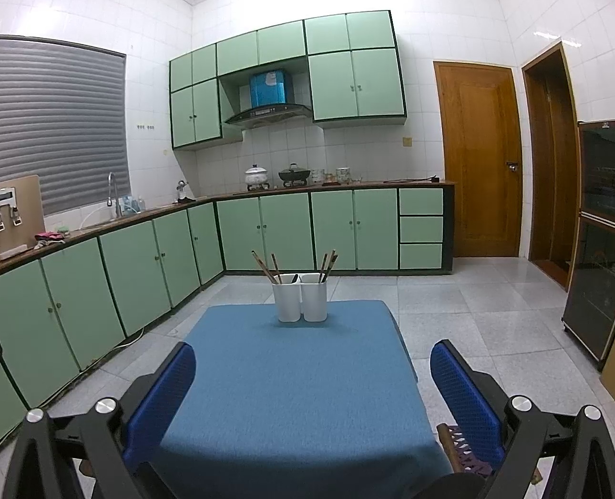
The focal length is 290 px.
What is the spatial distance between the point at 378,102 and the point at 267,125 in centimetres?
125.6

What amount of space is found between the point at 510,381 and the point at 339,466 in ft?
3.744

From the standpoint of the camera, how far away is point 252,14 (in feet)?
8.532

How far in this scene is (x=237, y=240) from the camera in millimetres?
2784

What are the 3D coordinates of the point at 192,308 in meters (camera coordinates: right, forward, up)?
(-0.920, 2.175, -0.463)

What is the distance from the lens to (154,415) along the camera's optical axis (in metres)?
0.075

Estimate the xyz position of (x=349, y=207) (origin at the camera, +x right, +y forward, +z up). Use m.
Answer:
(0.348, 2.421, 0.354)

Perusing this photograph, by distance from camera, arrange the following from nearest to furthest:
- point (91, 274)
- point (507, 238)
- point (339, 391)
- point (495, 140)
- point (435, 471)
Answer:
point (435, 471), point (339, 391), point (91, 274), point (495, 140), point (507, 238)

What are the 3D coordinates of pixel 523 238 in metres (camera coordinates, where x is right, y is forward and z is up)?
(2.333, 2.541, 0.143)

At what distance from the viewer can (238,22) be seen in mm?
2663

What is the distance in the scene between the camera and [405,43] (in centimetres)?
233.0

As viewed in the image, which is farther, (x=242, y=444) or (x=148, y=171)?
(x=148, y=171)

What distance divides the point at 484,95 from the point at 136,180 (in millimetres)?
3520

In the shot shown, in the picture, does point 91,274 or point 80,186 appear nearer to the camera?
point 91,274

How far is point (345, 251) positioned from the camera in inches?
99.92

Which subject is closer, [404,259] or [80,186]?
[80,186]

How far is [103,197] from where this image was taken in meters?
1.980

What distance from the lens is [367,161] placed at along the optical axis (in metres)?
2.792

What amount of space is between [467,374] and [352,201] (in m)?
2.379

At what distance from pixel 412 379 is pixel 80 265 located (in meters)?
1.708

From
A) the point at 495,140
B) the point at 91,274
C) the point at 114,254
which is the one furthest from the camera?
the point at 495,140

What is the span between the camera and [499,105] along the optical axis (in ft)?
7.409

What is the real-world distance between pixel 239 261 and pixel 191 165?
1361 millimetres
